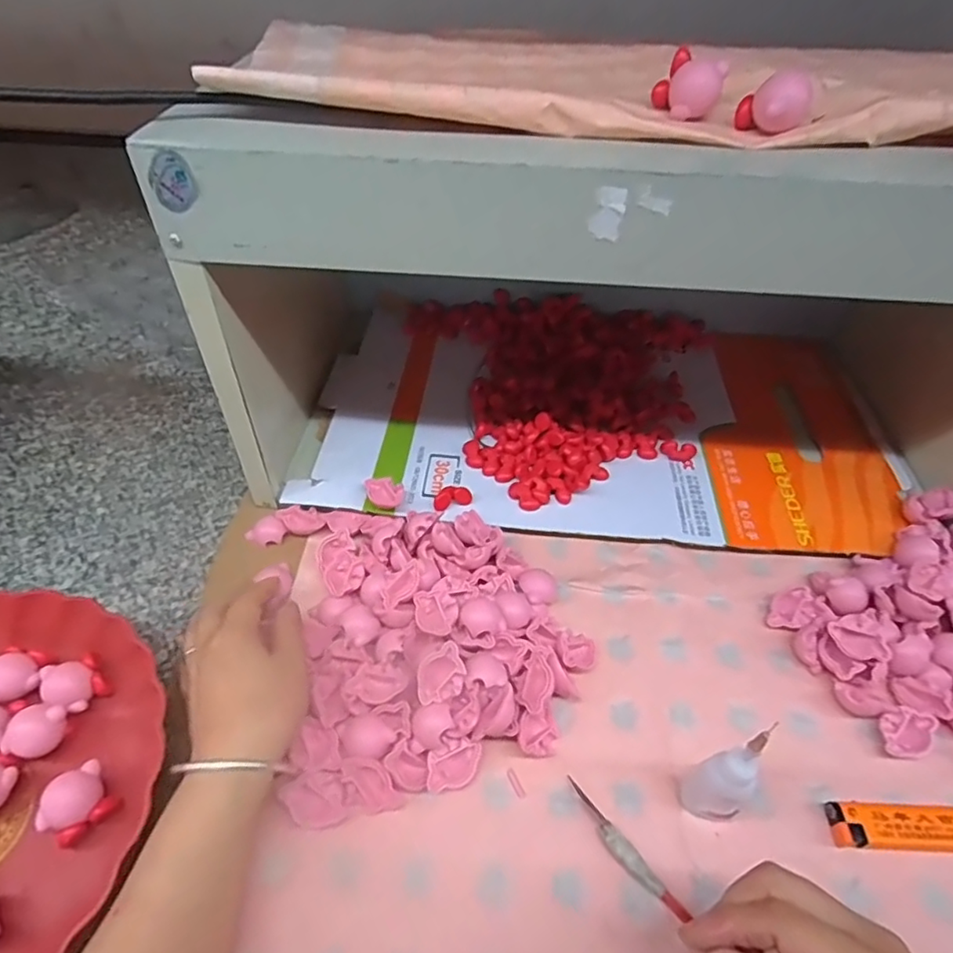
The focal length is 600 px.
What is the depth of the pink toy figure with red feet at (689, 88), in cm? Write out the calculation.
Opposite edges: (703, 58), (677, 120)
True size ≈ 3.9 cm
Apparent size = √((703 − 677)² + (120 − 58)²) = 67 px
Depth = focal length × true size / apparent size = 600 × 3.9 / 67 = 34.9 cm
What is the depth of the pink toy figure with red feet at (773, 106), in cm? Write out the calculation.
Opposite edges: (738, 103), (812, 103)
True size ≈ 4.1 cm
Apparent size = 812 − 738 = 74 px
Depth = focal length × true size / apparent size = 600 × 4.1 / 74 = 33.2 cm
